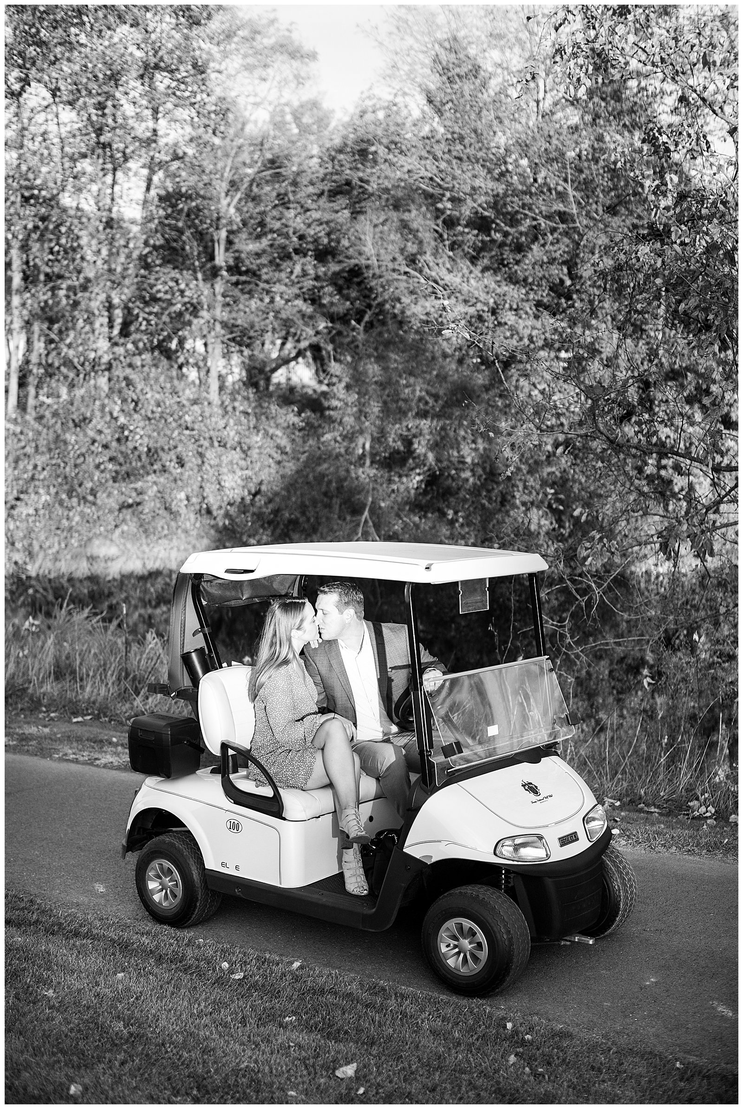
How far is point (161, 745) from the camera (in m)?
4.684
